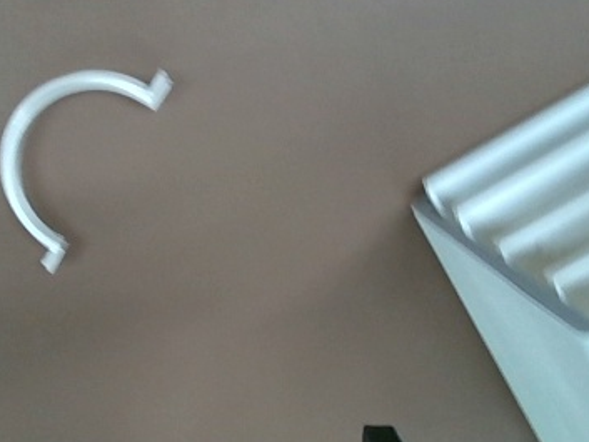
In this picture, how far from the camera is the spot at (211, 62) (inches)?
21.4 in
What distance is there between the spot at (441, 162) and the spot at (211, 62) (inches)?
8.9 in
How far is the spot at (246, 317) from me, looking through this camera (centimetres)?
61.5 cm
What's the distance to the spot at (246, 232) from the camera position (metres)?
0.592 m
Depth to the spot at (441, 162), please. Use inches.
23.8 in
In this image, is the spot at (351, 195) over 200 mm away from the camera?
yes
